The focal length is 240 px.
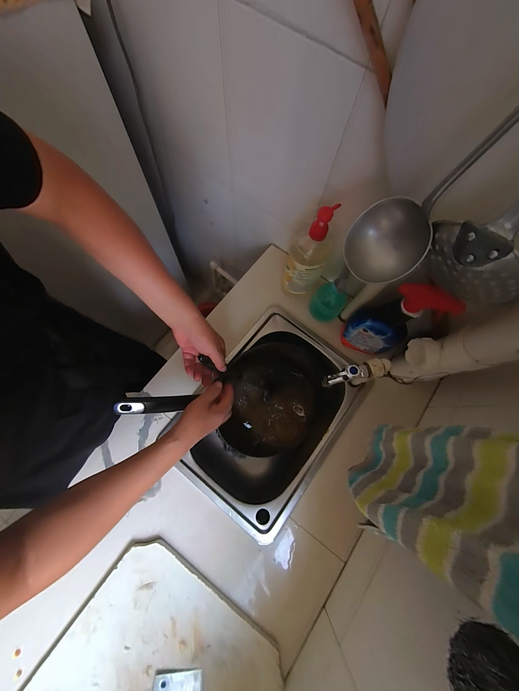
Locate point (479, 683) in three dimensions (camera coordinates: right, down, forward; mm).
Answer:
(148, 228, 164)

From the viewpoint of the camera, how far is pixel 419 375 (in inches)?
19.43

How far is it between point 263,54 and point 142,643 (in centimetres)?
109.4

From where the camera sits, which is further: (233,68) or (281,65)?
(233,68)

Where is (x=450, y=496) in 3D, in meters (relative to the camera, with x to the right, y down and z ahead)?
(0.200, 0.158, 0.255)

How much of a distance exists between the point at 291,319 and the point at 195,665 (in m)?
0.74

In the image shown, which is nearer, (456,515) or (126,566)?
(456,515)

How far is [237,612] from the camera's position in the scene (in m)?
0.48

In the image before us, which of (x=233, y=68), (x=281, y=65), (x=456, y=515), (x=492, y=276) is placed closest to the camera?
(x=456, y=515)

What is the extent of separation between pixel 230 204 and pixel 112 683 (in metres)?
1.11

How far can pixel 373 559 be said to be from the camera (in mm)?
497

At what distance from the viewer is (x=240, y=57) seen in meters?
0.45

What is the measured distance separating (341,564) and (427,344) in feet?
1.62

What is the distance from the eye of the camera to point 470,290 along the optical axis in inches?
11.67

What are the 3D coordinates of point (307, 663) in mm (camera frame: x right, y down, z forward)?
(94, 621, 475)

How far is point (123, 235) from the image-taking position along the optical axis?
0.33 m

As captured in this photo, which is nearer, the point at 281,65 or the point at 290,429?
the point at 281,65

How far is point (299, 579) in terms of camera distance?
0.52 metres

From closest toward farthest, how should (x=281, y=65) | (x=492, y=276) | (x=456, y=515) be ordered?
(x=456, y=515) → (x=492, y=276) → (x=281, y=65)

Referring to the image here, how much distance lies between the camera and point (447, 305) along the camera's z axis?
414mm

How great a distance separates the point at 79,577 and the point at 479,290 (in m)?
0.84

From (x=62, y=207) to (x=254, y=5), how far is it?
1.260ft

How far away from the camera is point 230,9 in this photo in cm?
36.3
